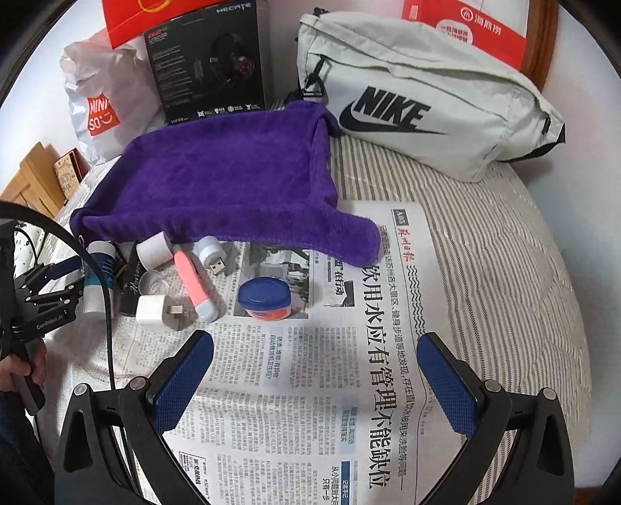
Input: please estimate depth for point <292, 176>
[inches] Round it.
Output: 10 in.
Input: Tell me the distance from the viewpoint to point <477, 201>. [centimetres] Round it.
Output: Close to 26 cm.
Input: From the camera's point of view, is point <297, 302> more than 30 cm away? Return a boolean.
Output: False
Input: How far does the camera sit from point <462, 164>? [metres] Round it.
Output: Close to 0.25 m.
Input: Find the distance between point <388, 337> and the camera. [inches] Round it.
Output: 7 in or so.
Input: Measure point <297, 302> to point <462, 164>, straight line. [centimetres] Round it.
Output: Roughly 27 cm.
